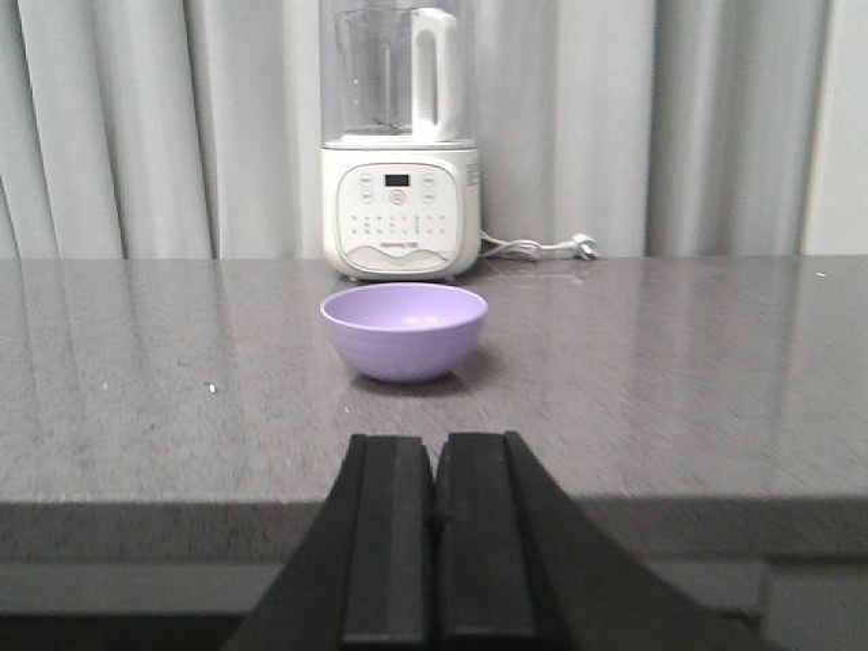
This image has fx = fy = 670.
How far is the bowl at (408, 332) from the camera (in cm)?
51.0
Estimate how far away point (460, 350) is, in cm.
51.3
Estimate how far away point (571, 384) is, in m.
0.533
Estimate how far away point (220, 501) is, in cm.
38.0
